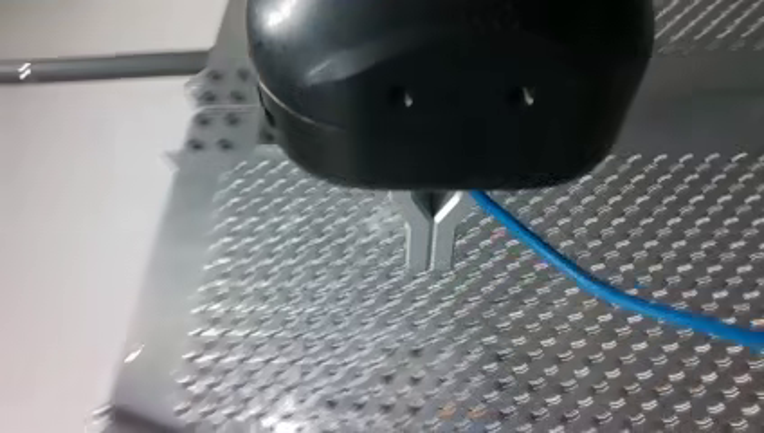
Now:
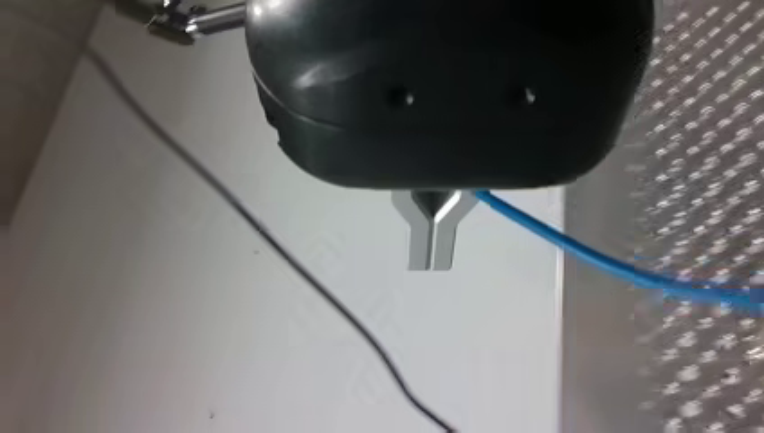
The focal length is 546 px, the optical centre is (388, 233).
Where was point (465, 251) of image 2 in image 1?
[42, 364]
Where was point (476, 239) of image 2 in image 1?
[54, 352]
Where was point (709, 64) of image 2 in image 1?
[267, 211]
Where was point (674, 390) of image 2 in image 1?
out of view
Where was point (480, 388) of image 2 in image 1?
out of view
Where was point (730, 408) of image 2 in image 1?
out of view
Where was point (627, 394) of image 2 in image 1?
out of view
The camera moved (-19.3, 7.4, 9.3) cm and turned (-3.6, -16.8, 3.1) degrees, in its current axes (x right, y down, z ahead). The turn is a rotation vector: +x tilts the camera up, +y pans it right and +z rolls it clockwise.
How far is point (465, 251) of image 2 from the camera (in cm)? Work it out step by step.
In image 1: (42, 364)
Lens distortion: small
Without the rotation = (42, 364) rotated by (3.6, 16.8, -3.1) degrees = (244, 327)
Parallax in x = 244 - 465 = -221 px
Pixels from centre = 244 - 388 = -144 px
Depth = (focal length · move right - pixels from centre · move ahead) / parallax = (546 · (-19.3) - (-144) · 9.3) / (-221) = (-10537.8 - (-1339.2)) / (-221) = -9198.6 / (-221) = 41.6 cm
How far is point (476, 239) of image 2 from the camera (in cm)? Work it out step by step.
In image 1: (54, 352)
Lens distortion: small
Without the rotation = (54, 352) rotated by (3.6, 16.8, -3.1) degrees = (252, 316)
Parallax in x = 252 - 476 = -224 px
Pixels from centre = 252 - 388 = -136 px
Depth = (focal length · move right - pixels from centre · move ahead) / parallax = (546 · (-19.3) - (-136) · 9.3) / (-224) = (-10537.8 - (-1264.8)) / (-224) = -9273 / (-224) = 41.4 cm
